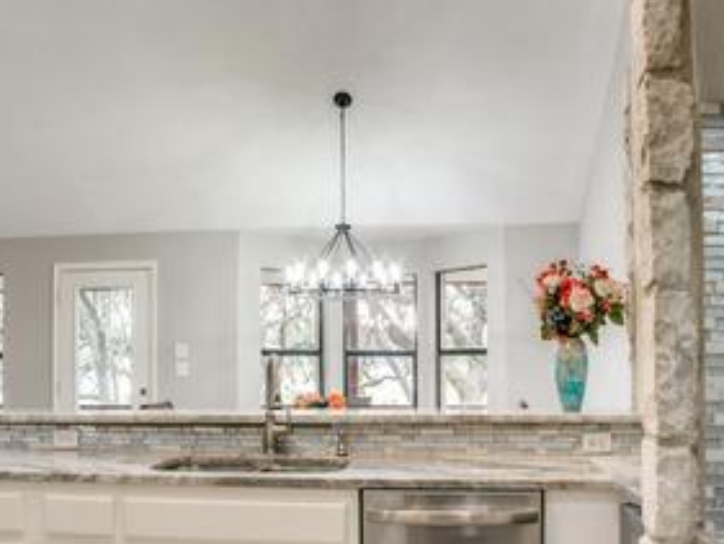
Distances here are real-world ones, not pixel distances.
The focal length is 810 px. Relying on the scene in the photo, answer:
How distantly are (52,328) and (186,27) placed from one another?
3.23m

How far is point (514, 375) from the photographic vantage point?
652cm

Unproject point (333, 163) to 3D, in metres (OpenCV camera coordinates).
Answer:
(-0.23, -0.76, 5.98)

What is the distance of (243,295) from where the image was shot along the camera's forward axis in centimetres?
673

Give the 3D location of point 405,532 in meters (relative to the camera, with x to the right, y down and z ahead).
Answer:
(0.13, 0.79, 2.40)

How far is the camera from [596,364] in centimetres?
572

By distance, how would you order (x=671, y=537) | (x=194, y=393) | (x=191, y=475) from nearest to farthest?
1. (x=671, y=537)
2. (x=191, y=475)
3. (x=194, y=393)

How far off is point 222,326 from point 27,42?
277cm

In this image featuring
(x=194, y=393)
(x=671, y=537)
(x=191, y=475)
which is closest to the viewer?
(x=671, y=537)

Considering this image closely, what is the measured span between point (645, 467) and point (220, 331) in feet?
17.3

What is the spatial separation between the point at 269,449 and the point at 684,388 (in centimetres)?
162

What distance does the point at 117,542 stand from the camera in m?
2.43

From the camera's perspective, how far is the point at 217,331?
6702 mm

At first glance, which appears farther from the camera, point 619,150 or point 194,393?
point 194,393

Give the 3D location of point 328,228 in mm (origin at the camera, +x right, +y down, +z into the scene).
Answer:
(-309, -345, 6908)

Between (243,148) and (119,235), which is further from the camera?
(119,235)

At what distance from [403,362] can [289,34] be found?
335 cm

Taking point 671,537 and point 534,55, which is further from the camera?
point 534,55

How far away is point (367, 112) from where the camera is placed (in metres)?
5.44

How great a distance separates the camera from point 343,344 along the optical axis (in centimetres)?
722

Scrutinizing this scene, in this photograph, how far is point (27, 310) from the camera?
22.2 feet

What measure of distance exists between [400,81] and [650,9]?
11.3 feet

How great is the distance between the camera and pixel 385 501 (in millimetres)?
2419
